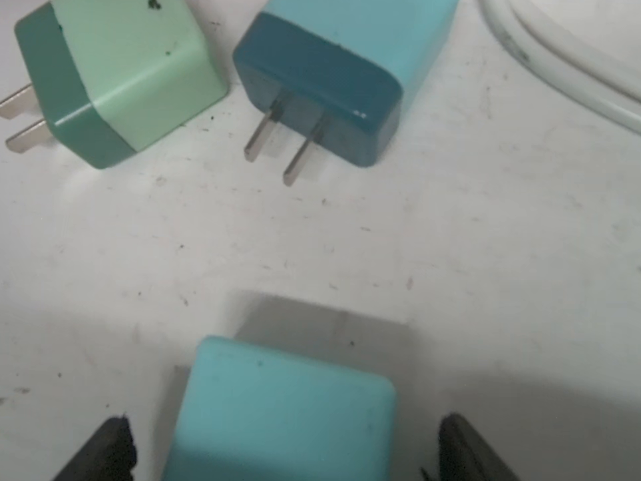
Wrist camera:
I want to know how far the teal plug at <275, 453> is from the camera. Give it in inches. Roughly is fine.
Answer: 3
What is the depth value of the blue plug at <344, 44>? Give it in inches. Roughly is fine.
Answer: 4
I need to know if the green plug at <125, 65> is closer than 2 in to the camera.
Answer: No.
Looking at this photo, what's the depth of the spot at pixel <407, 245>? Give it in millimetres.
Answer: 116
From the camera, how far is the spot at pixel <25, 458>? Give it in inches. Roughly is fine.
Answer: 4
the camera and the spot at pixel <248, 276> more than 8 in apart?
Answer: No.
